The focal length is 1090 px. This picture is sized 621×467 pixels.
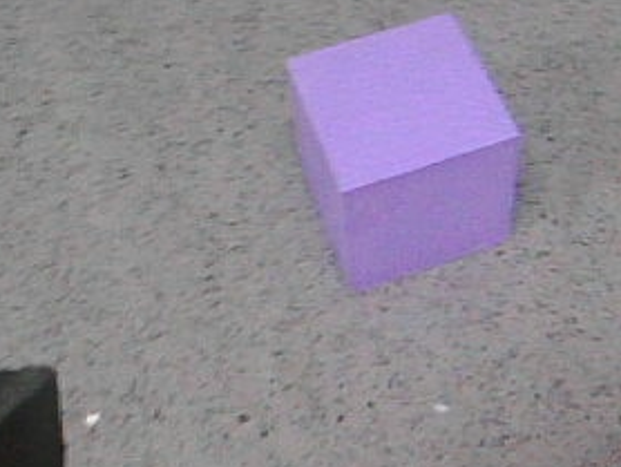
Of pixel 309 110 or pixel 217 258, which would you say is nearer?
pixel 309 110

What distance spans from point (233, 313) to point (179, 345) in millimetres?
21

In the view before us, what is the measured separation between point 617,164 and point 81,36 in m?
0.229

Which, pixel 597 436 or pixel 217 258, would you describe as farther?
pixel 217 258

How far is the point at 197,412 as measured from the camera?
1.193ft

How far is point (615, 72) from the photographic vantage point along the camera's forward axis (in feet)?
1.407

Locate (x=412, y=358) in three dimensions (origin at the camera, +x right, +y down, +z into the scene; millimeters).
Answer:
(34, 42, 366)

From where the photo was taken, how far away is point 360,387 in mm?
362

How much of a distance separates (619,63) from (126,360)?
22.3 centimetres

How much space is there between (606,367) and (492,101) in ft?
0.312

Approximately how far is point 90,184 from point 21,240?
3.2 centimetres

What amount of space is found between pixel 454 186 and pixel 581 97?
0.102 metres

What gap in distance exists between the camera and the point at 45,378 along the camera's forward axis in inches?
4.08

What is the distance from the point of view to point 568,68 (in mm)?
433

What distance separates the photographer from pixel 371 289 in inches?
15.06

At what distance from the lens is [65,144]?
0.436 meters

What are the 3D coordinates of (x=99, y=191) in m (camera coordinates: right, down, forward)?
(-0.079, -0.016, 0.421)

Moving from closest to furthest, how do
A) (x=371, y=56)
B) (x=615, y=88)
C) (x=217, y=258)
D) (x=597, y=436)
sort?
1. (x=597, y=436)
2. (x=371, y=56)
3. (x=217, y=258)
4. (x=615, y=88)

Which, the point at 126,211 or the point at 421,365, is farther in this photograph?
the point at 126,211

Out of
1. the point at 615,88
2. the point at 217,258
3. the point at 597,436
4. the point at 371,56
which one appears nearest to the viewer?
the point at 597,436

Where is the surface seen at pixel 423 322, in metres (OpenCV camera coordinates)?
(0.038, 0.030, 0.373)

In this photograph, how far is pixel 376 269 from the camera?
37.5 centimetres

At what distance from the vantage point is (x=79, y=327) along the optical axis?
387 millimetres
